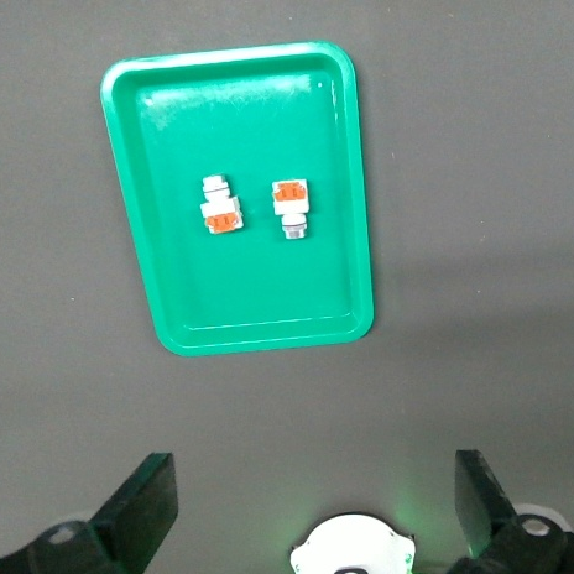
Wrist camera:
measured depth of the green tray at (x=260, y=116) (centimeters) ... 52.8
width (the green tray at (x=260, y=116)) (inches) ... 10.4
